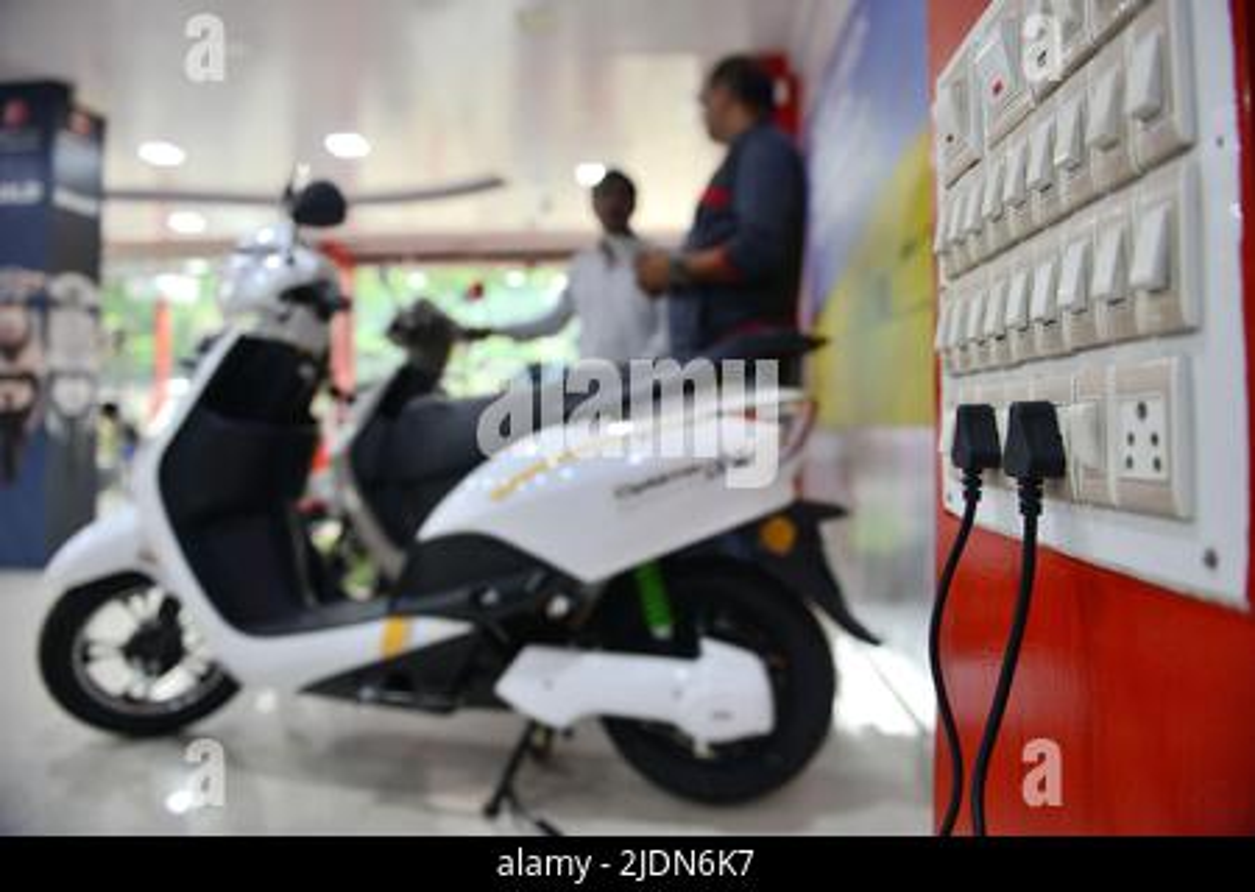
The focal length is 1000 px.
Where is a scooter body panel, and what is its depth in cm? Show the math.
Position in the image: (620, 491)
Edges: (422, 528), (796, 464)
Size in pixels = √((796 - 422)² + (528 - 464)²) = 379 px
True size ≈ 85.6 cm
Depth = focal length · true size / size in pixels = 1000 · 85.6 / 379 = 225.9 cm
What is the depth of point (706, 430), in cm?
224.1
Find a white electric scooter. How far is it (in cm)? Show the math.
Position in the image: (469, 564)
Edges: (85, 531), (865, 636)
Size in pixels = √((865 - 85)² + (636 - 531)²) = 787 px
True size ≈ 186.5 cm
Depth = focal length · true size / size in pixels = 1000 · 186.5 / 787 = 237.0 cm
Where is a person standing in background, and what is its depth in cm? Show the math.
Position in the image: (737, 224)
Edges: (715, 349), (762, 68)
Size in pixels = √((762 - 715)² + (349 - 68)²) = 285 px
True size ≈ 70.1 cm
Depth = focal length · true size / size in pixels = 1000 · 70.1 / 285 = 246.0 cm
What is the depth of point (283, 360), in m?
2.669
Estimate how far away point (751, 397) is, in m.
2.244
